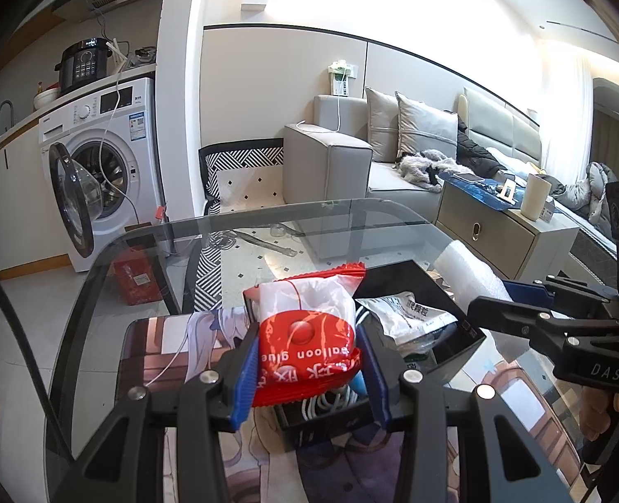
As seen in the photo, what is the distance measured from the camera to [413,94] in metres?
1.500

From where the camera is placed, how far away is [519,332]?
0.097 metres

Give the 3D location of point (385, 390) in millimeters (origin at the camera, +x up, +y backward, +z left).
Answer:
(-45, -71, -25)

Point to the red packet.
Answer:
[306,339]

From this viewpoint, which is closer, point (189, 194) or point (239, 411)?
point (239, 411)

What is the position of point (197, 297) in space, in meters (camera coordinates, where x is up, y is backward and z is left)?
(-0.058, -0.300, 0.144)

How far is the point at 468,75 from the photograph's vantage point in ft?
4.860

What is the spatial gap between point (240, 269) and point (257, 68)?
1408mm

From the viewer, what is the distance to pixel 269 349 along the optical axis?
0.100 meters

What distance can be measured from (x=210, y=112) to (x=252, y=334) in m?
1.562

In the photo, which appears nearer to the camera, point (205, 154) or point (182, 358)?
point (182, 358)

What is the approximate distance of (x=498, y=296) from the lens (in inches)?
4.94

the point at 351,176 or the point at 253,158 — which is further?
the point at 253,158

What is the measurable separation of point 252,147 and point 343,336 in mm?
1554

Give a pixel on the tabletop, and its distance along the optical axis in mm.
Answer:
[108,278], 309 mm

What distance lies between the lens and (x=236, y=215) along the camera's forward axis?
0.501 metres

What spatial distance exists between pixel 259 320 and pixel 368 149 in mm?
899

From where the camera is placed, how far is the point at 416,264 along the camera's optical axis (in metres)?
0.248

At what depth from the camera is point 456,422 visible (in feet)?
0.196
